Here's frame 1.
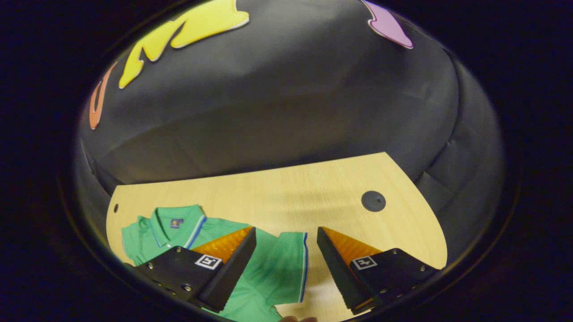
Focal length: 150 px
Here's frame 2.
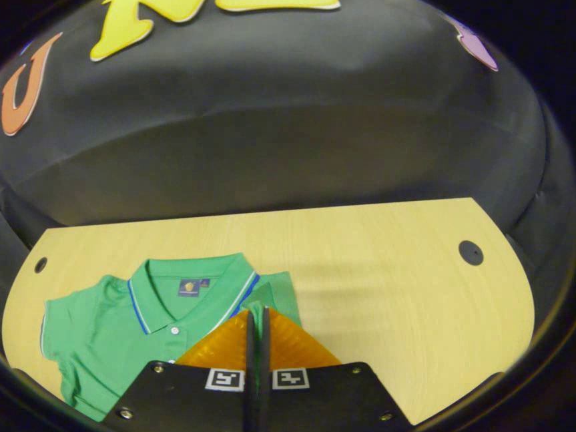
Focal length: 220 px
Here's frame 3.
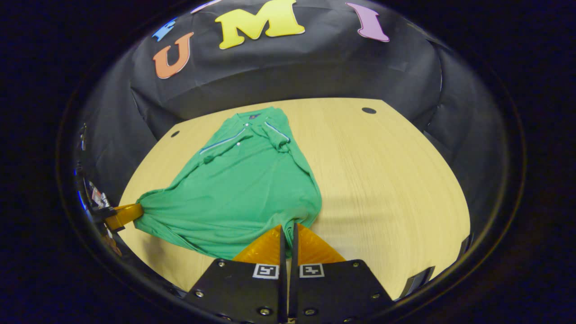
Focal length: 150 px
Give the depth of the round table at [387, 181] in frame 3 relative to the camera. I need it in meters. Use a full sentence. The round table at [387, 181] in frame 3 has a depth from the camera of 0.239 m.
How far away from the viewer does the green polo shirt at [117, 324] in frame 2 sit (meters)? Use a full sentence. The distance between the lens and the green polo shirt at [117, 324] in frame 2 is 0.164 m.
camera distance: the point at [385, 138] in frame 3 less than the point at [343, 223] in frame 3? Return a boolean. false
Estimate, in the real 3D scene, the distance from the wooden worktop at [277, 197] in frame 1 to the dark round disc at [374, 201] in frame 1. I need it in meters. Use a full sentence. The 3D distance between the wooden worktop at [277, 197] in frame 1 and the dark round disc at [374, 201] in frame 1 comes to 0.196 m.
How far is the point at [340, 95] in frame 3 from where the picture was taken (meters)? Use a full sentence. Looking through the camera, the point at [340, 95] in frame 3 is about 0.545 m away.
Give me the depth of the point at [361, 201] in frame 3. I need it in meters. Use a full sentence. The point at [361, 201] in frame 3 has a depth from the camera of 0.221 m.
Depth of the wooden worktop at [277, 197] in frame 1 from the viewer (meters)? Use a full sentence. The wooden worktop at [277, 197] in frame 1 sits 0.274 m from the camera.
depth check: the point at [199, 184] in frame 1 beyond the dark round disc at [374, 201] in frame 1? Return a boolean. true
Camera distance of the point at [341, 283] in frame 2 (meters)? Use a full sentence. Looking through the camera, the point at [341, 283] in frame 2 is about 0.233 m away.
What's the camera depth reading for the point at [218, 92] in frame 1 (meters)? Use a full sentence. The distance between the lens and the point at [218, 92] in frame 1 is 0.178 m.
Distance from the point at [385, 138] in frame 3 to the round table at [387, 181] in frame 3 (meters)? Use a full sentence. The round table at [387, 181] in frame 3 and the point at [385, 138] in frame 3 are 0.164 m apart.
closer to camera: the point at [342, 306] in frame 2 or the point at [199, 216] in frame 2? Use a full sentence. Between the point at [199, 216] in frame 2 and the point at [342, 306] in frame 2, the nearer to the camera turns out to be the point at [342, 306] in frame 2.
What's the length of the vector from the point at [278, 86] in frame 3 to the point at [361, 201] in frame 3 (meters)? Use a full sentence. The point at [278, 86] in frame 3 and the point at [361, 201] in frame 3 are 0.555 m apart.
